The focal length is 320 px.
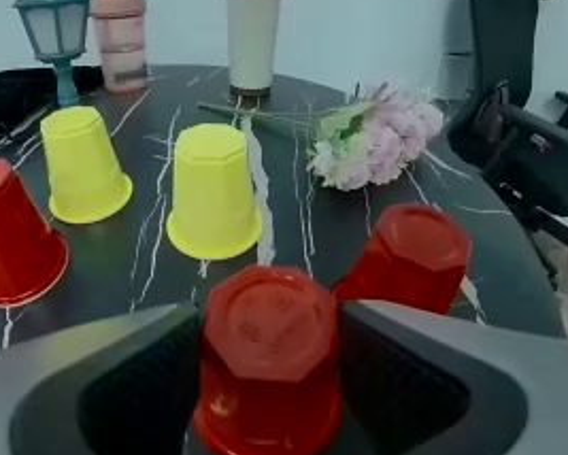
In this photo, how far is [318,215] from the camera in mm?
272

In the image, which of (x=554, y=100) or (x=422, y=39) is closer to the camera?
(x=422, y=39)

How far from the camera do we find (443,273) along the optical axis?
13.6cm

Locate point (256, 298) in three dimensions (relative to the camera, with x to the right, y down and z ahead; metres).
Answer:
(-0.010, 0.027, 0.124)

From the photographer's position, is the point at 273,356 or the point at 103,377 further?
the point at 273,356

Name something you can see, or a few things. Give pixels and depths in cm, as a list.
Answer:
- red cup (266, 362): 11.5 cm
- black office chair (528, 132): 79.2 cm
- pink bottle (118, 30): 37.0 cm
- teal lantern (52, 18): 19.9 cm
- black marble table (115, 273): 20.9 cm
- white tumbler (256, 30): 38.7 cm

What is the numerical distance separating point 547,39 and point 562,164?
0.550 meters

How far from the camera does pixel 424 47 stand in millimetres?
960

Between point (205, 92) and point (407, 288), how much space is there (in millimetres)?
434

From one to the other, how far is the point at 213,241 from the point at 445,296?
14.7 centimetres

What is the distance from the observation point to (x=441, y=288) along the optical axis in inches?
5.56

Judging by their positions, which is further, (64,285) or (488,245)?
(488,245)

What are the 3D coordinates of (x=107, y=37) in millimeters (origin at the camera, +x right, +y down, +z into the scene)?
(-260, -267, 371)

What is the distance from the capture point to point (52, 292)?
189mm

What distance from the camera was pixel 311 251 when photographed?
24.3 cm

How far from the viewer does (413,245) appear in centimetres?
14.4

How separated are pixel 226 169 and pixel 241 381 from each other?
12.3 cm

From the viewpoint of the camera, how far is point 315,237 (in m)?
0.255
